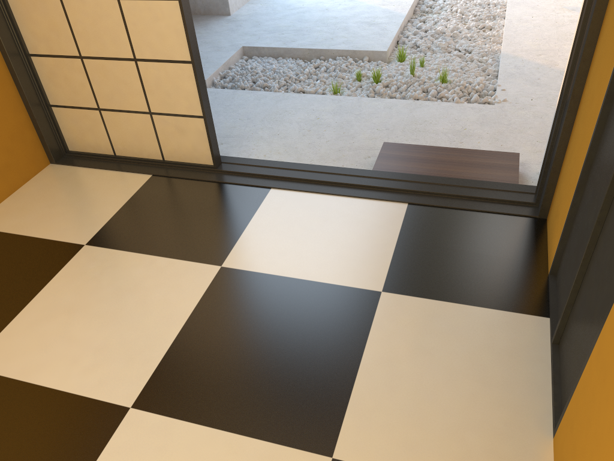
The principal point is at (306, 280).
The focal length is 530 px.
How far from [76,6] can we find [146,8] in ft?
1.16

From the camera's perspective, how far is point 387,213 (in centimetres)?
235

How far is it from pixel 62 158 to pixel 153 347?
164cm

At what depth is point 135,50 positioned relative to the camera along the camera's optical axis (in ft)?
7.93

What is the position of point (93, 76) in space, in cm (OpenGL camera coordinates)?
(-104, 99, -258)

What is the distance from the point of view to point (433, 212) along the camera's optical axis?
2.33 metres

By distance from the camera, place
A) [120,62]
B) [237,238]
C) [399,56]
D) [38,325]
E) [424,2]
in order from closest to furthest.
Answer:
[38,325] < [237,238] < [120,62] < [399,56] < [424,2]

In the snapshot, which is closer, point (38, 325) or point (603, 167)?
point (603, 167)

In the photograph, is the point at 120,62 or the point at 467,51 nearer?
the point at 120,62

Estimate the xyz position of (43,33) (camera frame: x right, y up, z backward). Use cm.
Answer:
(-125, 117, -251)

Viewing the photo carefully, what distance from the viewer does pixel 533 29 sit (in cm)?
431

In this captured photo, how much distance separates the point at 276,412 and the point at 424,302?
685 millimetres

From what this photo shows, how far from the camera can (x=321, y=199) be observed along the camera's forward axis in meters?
2.47

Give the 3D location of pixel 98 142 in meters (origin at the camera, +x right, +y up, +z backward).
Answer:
(-1.13, 0.74, -2.86)

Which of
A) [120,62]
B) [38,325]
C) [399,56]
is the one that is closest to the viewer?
[38,325]

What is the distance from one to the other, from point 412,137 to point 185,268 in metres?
1.67

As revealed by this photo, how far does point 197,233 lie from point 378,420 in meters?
1.21

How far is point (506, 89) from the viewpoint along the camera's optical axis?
3.52 m

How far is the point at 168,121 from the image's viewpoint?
2.63m

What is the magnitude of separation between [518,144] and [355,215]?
1.24 metres

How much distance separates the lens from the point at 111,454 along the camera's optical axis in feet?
5.11

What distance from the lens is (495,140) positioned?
303cm

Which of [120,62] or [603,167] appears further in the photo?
[120,62]
